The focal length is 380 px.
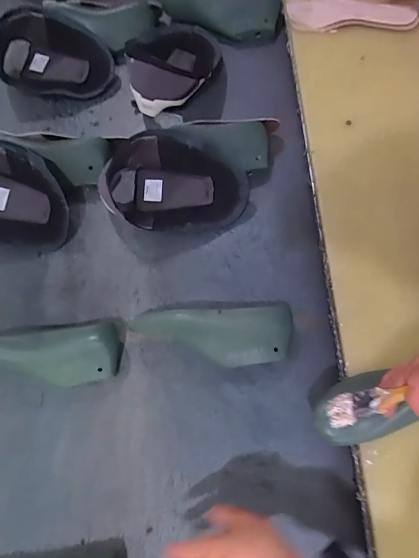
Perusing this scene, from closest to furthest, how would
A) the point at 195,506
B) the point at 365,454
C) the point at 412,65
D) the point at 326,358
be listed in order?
the point at 365,454
the point at 195,506
the point at 326,358
the point at 412,65

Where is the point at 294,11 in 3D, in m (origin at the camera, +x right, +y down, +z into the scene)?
(0.181, -0.525, 0.821)

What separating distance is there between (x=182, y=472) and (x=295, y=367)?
0.755ft

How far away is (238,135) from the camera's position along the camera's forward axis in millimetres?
703

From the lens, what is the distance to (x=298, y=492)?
48.9 cm

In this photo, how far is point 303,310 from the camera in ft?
1.962

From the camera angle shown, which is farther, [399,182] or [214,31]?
[214,31]

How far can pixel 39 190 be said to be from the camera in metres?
0.734

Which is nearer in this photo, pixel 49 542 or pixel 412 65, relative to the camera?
pixel 49 542

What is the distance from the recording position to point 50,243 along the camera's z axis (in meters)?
0.708

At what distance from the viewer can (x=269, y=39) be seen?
885 millimetres

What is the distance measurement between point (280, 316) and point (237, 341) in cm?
7.5

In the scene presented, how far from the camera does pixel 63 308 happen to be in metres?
0.662

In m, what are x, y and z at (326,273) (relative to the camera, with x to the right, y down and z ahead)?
(0.190, -0.003, 0.587)

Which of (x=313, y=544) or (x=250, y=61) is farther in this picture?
(x=250, y=61)

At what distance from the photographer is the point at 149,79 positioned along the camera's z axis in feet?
2.410

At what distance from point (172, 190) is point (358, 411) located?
19.34 inches

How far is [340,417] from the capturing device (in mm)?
402

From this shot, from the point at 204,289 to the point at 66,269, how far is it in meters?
0.241

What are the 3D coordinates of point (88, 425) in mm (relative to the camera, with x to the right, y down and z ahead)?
(-178, 227, 566)

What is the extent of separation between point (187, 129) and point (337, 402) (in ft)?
1.694

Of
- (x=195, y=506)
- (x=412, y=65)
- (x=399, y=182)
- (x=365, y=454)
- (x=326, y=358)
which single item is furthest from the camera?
(x=412, y=65)

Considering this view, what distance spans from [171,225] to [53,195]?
21.0cm
